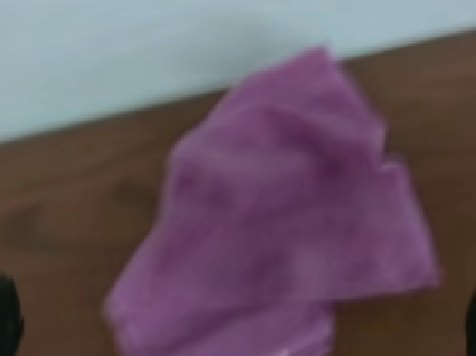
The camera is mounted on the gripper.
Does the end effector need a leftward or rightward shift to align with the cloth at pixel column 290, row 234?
right
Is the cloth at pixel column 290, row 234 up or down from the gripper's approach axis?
down
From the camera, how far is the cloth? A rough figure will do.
30 centimetres
